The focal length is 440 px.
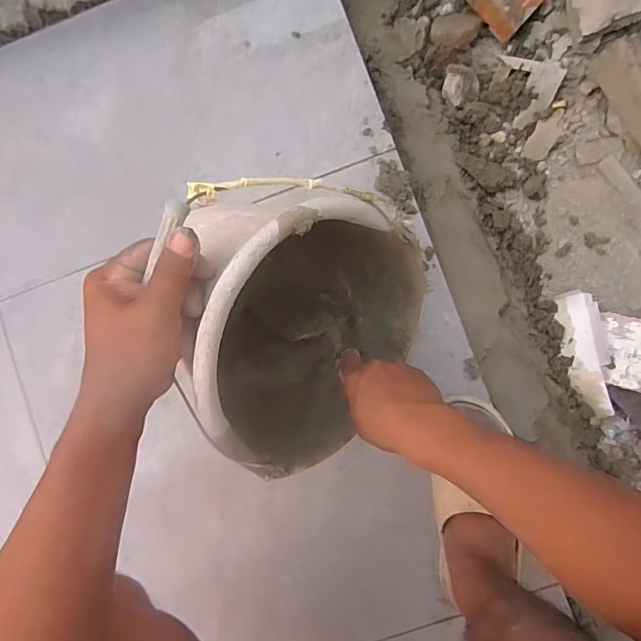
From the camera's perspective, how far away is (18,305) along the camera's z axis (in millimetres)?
660

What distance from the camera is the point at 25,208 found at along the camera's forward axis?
2.157 feet

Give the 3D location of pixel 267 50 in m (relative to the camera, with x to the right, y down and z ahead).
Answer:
(-0.067, -0.366, 0.622)

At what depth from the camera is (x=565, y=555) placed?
0.27 meters

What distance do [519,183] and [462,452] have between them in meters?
0.45

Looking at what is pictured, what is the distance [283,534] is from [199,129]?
555 millimetres

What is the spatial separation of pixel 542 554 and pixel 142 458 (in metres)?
0.51

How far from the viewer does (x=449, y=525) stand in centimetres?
48.0

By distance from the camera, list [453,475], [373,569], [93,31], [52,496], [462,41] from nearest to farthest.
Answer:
[52,496] < [453,475] < [373,569] < [462,41] < [93,31]

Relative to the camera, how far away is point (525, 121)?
61.0cm

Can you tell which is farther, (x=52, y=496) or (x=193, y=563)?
(x=193, y=563)

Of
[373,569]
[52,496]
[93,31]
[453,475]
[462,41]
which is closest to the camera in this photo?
[52,496]

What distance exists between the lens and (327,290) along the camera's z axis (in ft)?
1.78

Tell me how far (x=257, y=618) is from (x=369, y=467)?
0.24 m

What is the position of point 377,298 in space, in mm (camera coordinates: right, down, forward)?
(71, -24, 513)

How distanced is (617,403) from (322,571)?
449 mm

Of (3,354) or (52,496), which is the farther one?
(3,354)

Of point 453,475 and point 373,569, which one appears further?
point 373,569

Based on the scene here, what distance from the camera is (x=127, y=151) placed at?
645 millimetres

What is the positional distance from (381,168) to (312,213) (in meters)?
0.30

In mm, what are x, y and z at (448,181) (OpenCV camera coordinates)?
(185, -195, 611)

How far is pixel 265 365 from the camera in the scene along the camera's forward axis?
523mm

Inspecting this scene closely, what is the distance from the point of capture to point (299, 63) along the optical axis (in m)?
0.61
